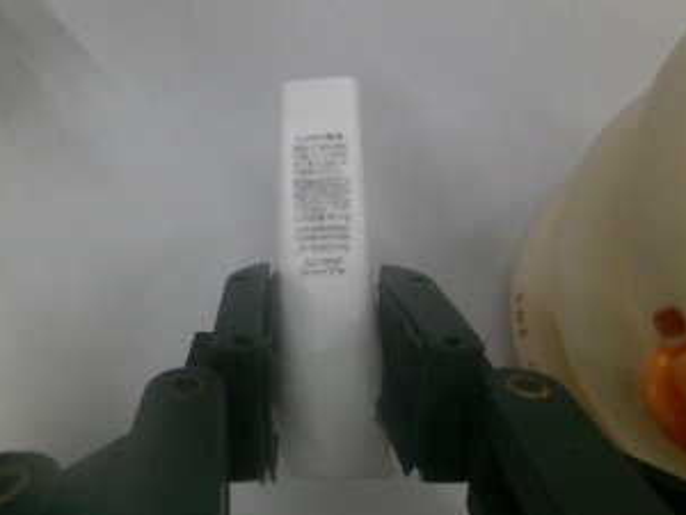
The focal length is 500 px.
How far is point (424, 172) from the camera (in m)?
0.164
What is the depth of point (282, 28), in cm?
18.7
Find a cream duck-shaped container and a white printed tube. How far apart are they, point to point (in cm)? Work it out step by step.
Cream duck-shaped container: pixel (639, 289), depth: about 7.2 cm
White printed tube: pixel (330, 353), depth: about 8.2 cm
Difference across the image: about 4.5 cm
Depth difference = 8.2 - 7.2 = 1.0 cm
Distance = sqrt(difference across the image^2 + depth difference^2) = sqrt(4.5^2 + 1.0^2) = 4.6 cm
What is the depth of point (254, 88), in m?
0.183
